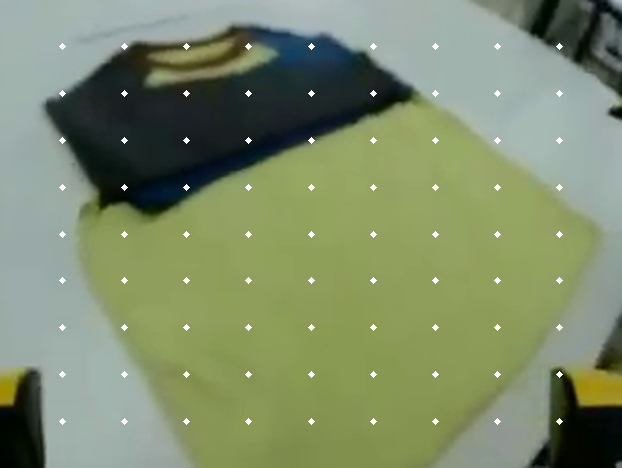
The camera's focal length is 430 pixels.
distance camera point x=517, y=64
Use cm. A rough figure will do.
Approximately 57 centimeters.

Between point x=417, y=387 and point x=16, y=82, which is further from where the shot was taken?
Point x=16, y=82.

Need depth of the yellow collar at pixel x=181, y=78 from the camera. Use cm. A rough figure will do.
Maybe 38 centimeters.

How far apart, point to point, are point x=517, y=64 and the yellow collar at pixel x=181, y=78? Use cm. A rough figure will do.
Straight line: 49 centimeters.

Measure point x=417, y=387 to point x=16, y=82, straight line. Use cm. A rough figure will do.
The distance is about 45 centimeters.

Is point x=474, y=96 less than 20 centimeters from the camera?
nope

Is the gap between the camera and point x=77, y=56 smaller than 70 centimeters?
yep

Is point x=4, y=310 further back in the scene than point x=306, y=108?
nope

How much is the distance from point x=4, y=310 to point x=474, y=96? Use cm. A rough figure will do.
My estimate is 50 centimeters.

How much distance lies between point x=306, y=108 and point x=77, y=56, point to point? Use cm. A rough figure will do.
Somewhere around 26 centimeters.

